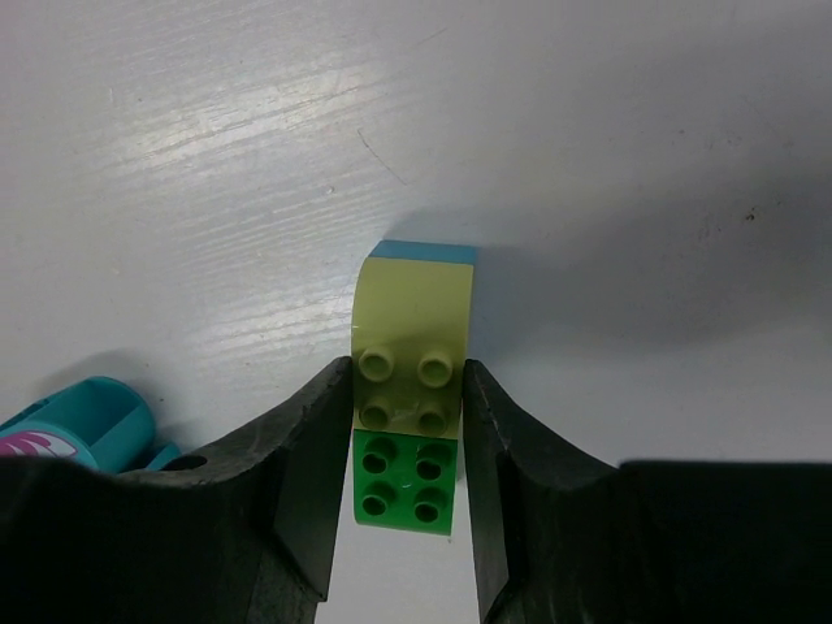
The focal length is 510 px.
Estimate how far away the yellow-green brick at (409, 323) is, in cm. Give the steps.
Physical span ≈ 5.0 cm
Opposite edges: (399, 432), (416, 260)
Span in the image = √((416 − 399)² + (432 − 260)²) = 173 px
Distance = focal length × physical span / span in the image = 510 × 5.0 / 173 = 14.7 cm
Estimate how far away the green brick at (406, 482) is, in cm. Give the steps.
Physical span ≈ 3.0 cm
Opposite edges: (354, 477), (454, 487)
Span in the image = √((454 − 354)² + (487 − 477)²) = 100 px
Distance = focal length × physical span / span in the image = 510 × 3.0 / 100 = 15.3 cm
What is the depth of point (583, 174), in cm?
15.2
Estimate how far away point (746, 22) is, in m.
0.13
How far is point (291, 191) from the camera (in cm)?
16.4
